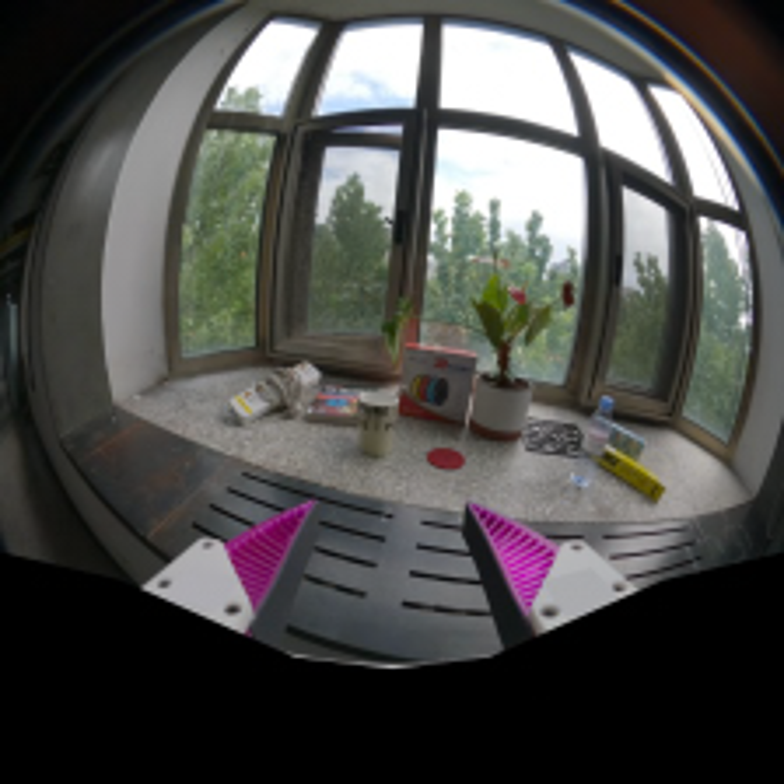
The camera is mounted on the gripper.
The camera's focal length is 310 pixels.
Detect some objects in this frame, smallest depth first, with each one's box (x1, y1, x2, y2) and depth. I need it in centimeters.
1. white power strip: [144, 539, 256, 634]; 6.8 cm
2. white power strip: [528, 542, 637, 634]; 6.8 cm
3. clear plastic bottle: [570, 396, 612, 490]; 55.9 cm
4. small clear plastic object: [570, 455, 595, 490]; 59.7 cm
5. yellow box: [598, 448, 665, 500]; 65.1 cm
6. white cup: [357, 392, 399, 458]; 66.8 cm
7. red round coaster: [427, 448, 466, 469]; 70.0 cm
8. small colorful box: [609, 424, 648, 462]; 71.4 cm
9. potted plant: [382, 259, 574, 441]; 81.5 cm
10. white power strip: [228, 360, 322, 427]; 84.7 cm
11. red and white box: [399, 343, 476, 424]; 87.3 cm
12. small colorful box: [304, 385, 360, 424]; 89.2 cm

